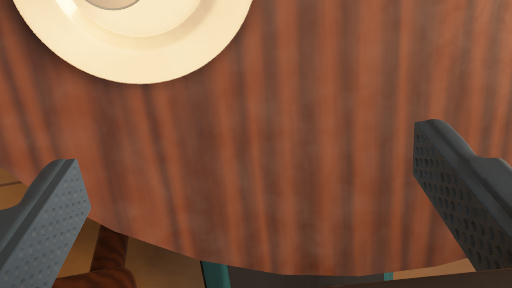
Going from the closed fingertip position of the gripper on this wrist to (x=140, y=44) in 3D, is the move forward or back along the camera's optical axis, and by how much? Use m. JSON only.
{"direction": "forward", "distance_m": 0.380}

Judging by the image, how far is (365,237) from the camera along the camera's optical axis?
71.9 cm

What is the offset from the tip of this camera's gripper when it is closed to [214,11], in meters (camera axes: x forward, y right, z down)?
(0.374, -0.043, -0.154)

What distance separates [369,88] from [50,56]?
0.385 meters

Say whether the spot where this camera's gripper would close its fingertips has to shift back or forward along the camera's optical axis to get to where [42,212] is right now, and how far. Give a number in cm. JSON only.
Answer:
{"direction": "back", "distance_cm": 3.1}

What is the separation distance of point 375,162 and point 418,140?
1.732 feet

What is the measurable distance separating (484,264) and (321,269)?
63.8 centimetres

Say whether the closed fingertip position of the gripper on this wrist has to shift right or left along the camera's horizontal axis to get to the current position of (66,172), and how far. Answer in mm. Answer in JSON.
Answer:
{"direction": "left", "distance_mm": 56}

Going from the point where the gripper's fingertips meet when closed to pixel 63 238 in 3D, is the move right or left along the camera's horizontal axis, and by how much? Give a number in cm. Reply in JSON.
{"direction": "left", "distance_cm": 5.4}

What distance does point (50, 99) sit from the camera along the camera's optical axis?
0.563m

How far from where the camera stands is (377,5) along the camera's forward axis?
0.581 m

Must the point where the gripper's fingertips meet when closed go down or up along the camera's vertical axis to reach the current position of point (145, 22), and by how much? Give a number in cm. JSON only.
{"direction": "up", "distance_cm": 14.3}

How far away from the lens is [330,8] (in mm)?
573

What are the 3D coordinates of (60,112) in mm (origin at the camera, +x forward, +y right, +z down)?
(571, -230, -37)

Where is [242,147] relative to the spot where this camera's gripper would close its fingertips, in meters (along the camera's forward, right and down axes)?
(0.464, -0.015, -0.003)

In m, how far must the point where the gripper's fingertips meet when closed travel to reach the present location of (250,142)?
0.463

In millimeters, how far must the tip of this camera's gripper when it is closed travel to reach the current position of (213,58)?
408

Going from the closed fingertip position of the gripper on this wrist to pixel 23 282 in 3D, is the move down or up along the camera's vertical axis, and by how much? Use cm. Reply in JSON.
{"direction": "down", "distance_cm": 2.6}

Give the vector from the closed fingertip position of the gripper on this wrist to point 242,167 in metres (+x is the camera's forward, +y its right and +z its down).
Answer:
(0.476, -0.015, 0.024)

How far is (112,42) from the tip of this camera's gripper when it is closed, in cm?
42.2
